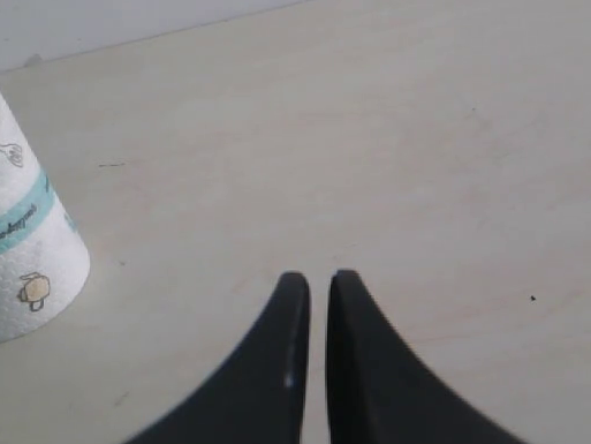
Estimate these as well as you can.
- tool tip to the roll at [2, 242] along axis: 17.8cm
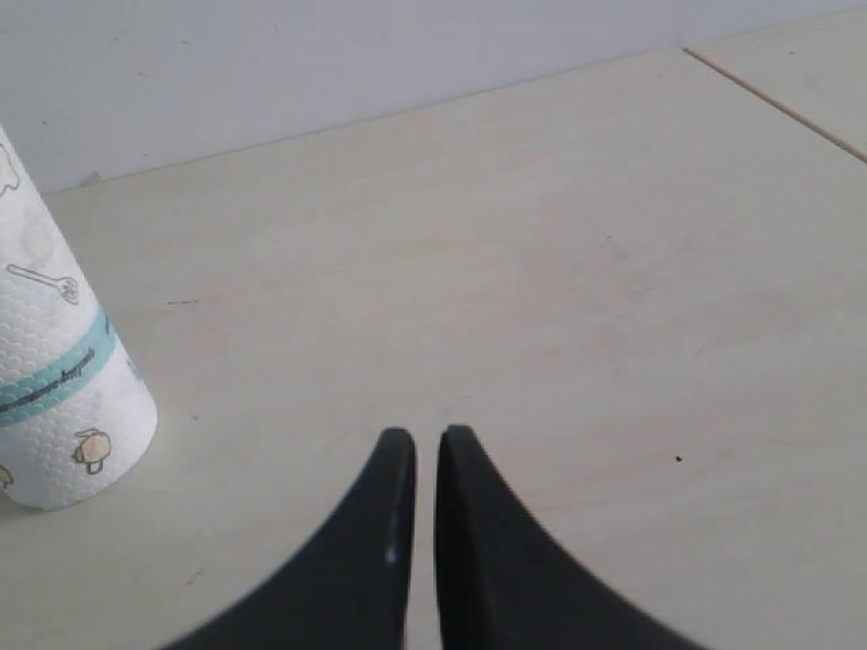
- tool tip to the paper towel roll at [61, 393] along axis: 17.9cm
